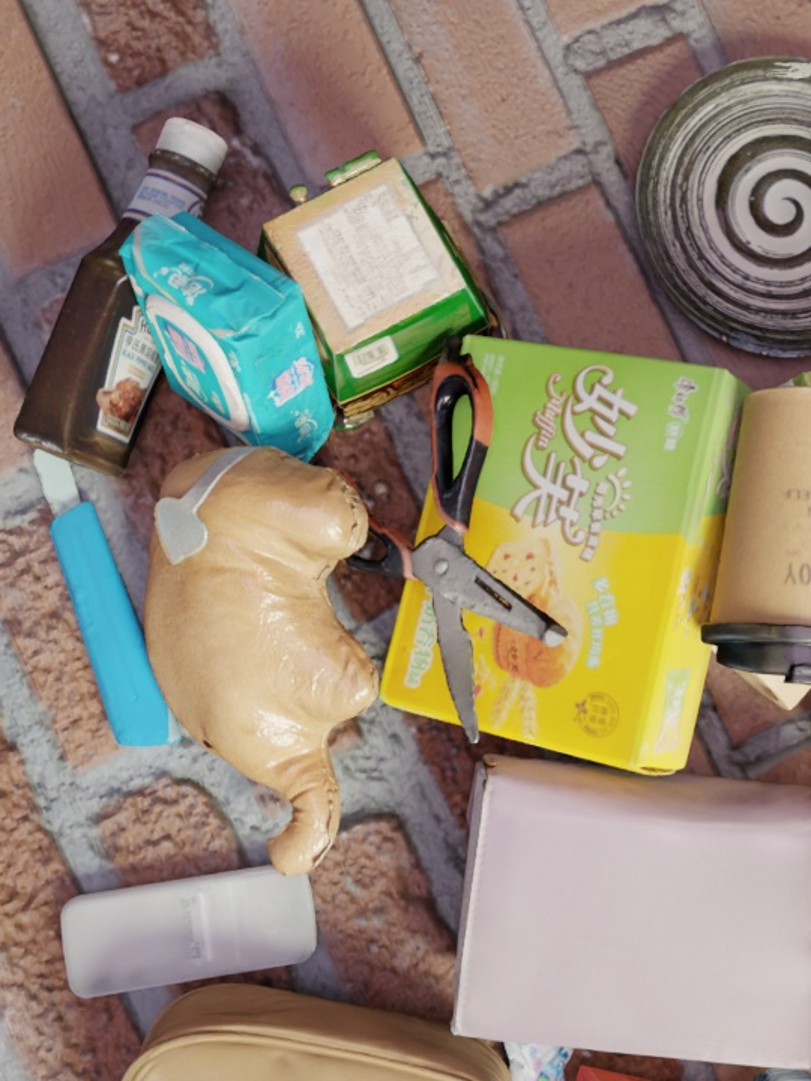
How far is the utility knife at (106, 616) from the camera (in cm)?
77.0
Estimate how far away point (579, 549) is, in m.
0.699
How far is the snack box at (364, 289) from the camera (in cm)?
74.8
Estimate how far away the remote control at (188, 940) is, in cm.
76.1
